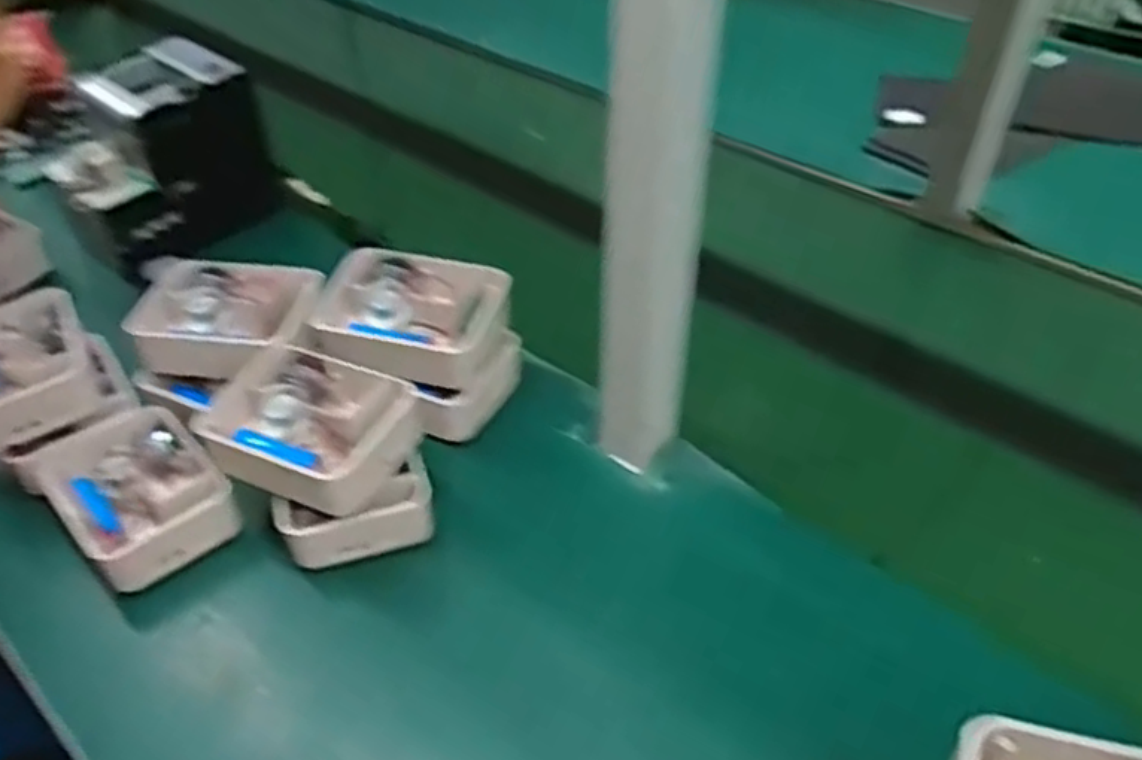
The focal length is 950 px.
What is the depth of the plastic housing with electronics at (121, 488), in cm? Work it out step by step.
Edges: (94, 423), (182, 568)
Physical size ≈ 12.3 cm
Size in the image = √((182 - 94)² + (568 - 423)²) = 170 px
Distance = focal length · physical size / size in the image = 950 · 12.3 / 170 = 68.7 cm
